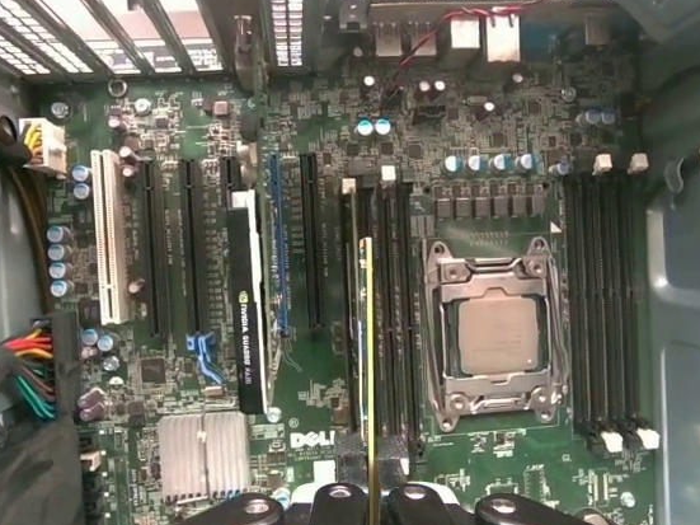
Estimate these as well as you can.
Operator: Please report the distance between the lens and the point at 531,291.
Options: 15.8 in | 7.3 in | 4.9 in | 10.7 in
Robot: 10.7 in
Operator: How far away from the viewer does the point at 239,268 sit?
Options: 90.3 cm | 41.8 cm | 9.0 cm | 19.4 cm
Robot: 19.4 cm
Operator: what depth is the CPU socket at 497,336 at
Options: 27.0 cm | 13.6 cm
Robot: 27.0 cm
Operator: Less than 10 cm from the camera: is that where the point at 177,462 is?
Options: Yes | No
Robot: No
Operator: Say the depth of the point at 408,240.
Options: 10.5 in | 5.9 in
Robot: 10.5 in
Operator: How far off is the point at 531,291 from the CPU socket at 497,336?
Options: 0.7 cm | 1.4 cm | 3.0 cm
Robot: 3.0 cm
